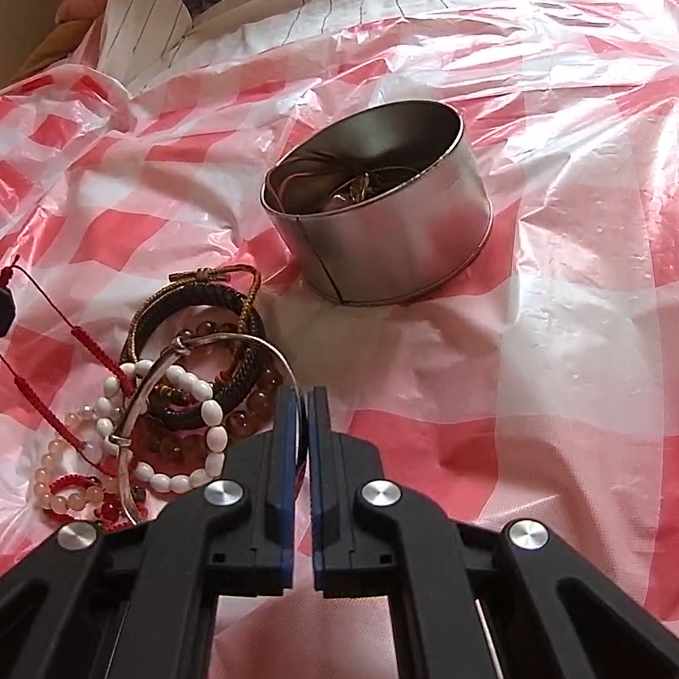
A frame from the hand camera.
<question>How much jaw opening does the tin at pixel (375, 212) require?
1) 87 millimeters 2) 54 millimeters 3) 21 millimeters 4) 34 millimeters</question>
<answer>1</answer>
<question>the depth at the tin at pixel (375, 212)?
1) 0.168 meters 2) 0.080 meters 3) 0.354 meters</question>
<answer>1</answer>
